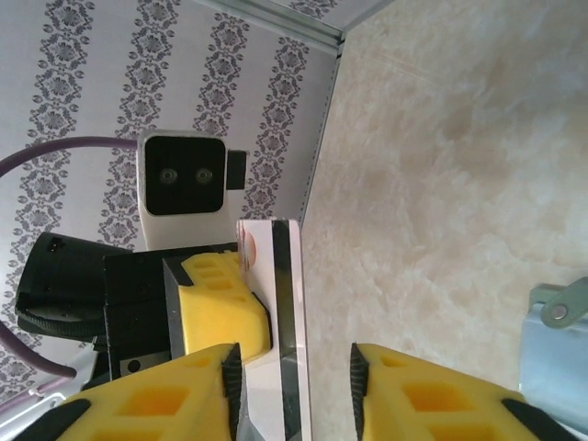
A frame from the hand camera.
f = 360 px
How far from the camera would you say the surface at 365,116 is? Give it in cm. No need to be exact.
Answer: Approximately 56 centimetres
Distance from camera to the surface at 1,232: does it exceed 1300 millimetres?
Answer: Nope
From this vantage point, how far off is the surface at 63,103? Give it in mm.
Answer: Approximately 639 millimetres
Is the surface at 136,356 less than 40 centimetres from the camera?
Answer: Yep
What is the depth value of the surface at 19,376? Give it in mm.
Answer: Approximately 624 millimetres
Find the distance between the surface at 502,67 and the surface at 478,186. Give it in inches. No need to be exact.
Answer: Approximately 4 inches
